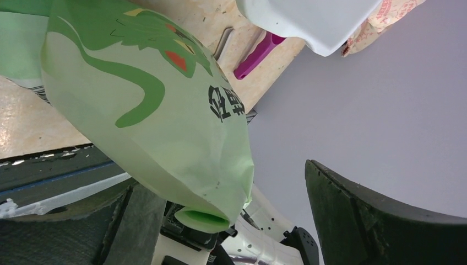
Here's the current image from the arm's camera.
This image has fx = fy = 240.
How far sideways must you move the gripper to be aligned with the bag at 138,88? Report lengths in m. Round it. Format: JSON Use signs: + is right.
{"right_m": -0.05}

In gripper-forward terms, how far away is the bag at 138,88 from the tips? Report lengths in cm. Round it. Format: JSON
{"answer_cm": 1}

